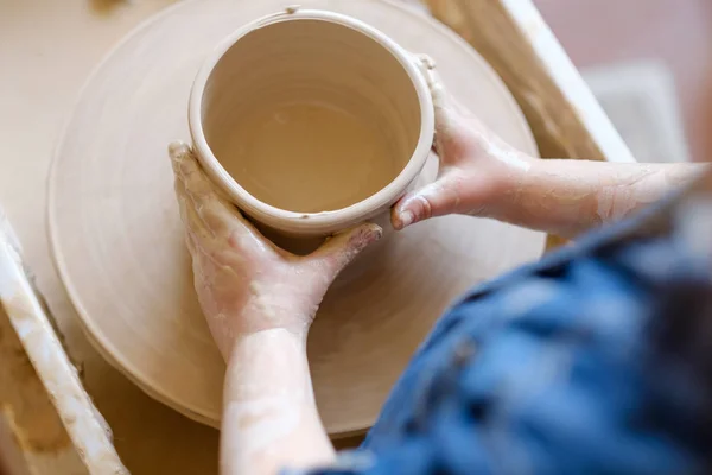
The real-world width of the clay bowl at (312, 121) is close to 0.149 metres.
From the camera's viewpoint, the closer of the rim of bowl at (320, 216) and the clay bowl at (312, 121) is the rim of bowl.
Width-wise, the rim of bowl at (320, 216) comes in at 0.139 metres.
